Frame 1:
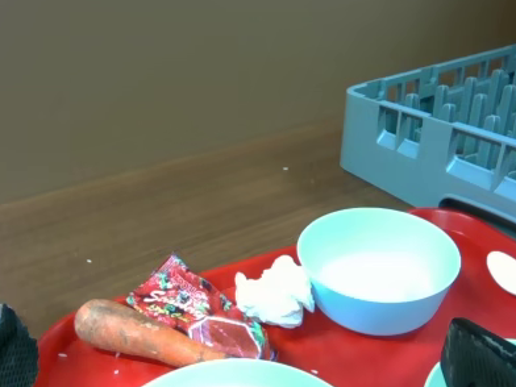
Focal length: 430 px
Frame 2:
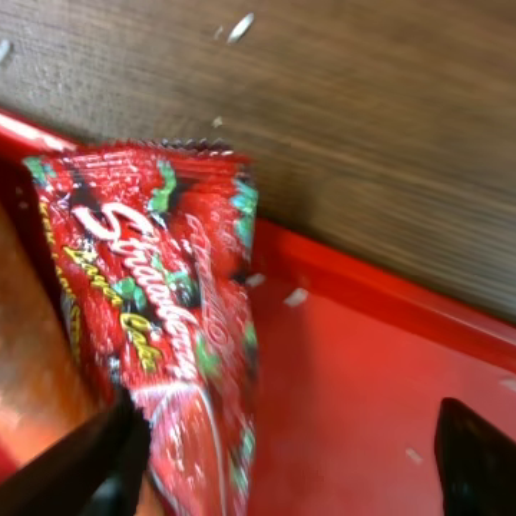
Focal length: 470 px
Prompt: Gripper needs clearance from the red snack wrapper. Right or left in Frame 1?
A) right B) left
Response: A

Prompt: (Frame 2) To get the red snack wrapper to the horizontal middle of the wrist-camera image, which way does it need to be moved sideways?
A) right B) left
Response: A

